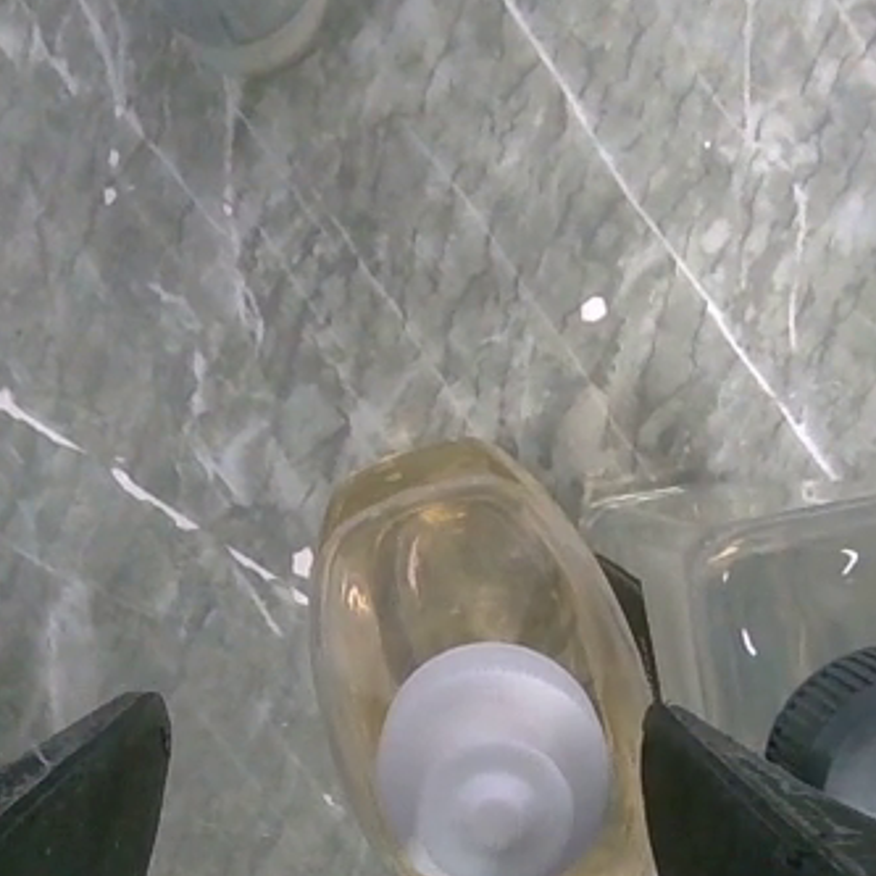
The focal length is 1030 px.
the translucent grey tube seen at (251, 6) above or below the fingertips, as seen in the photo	above
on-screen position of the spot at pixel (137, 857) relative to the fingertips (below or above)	below
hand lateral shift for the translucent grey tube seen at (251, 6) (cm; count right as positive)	-4
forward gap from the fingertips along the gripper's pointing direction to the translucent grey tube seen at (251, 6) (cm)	19
